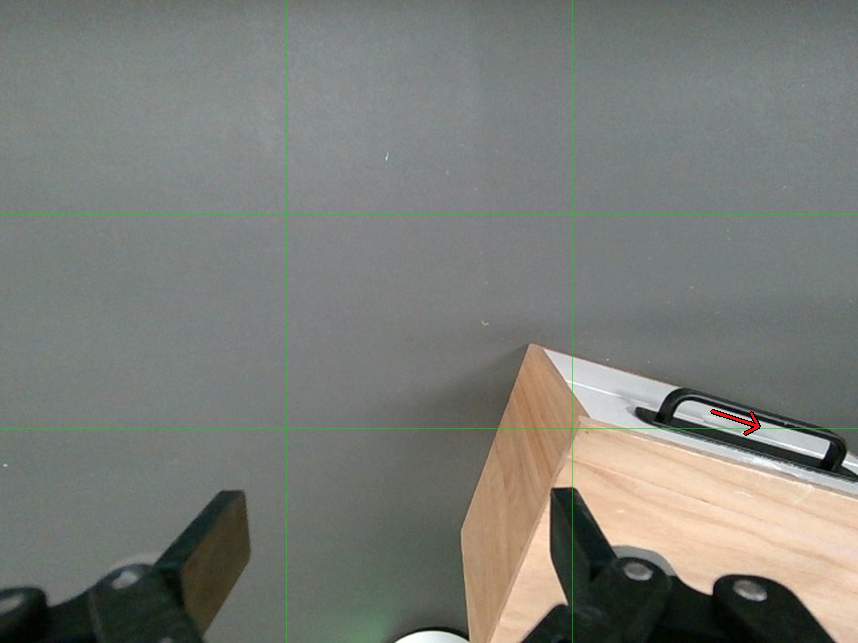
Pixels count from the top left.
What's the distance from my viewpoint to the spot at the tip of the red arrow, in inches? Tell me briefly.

Its depth is about 19 in.

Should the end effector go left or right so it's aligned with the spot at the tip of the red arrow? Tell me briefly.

The spot at the tip of the red arrow? right.

